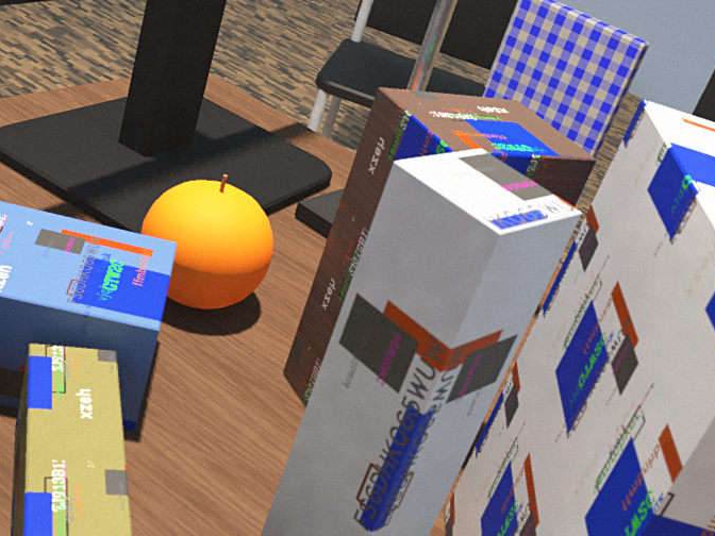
Q1. The monitor at <151, 129> to the box at <11, 292>, how far?
(A) 16.2 centimetres
(B) 27.7 centimetres
A1. B

Q2. What distance separates the monitor at <151, 129> from the camera?
(A) 150.3 centimetres
(B) 67.6 centimetres
(C) 45.3 centimetres
(D) 100.8 centimetres
A2. B

Q3. What is the distance between the camera and the box at <11, 292>?
(A) 71.0 centimetres
(B) 42.0 centimetres
A3. B

Q4. what's the real distance the spot at <704, 417> to the spot at <379, 464>
(A) 5.5 centimetres
(B) 11.8 centimetres
(C) 55.9 centimetres
(D) 25.7 centimetres
A4. B

Q5. distance from camera to the spot at <379, 464>?
(A) 33.2 centimetres
(B) 50.2 centimetres
A5. A

Q6. what depth is the spot at <218, 85> at
(A) 87.3 centimetres
(B) 173.6 centimetres
A6. A

